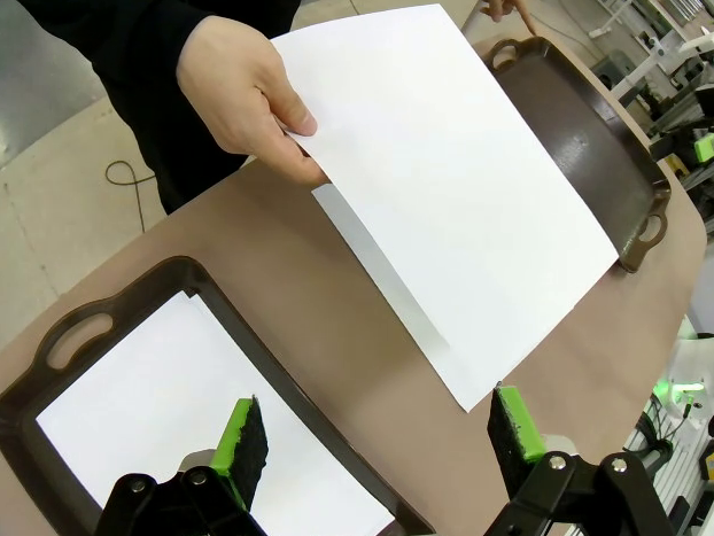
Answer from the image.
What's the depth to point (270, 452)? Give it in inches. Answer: 14.0 in
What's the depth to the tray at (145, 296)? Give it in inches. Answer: 14.2 in
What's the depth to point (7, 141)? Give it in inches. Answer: 47.5 in
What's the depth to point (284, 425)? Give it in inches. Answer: 14.4 in
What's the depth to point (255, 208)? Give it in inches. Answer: 16.9 in
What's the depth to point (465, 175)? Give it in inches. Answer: 12.0 in
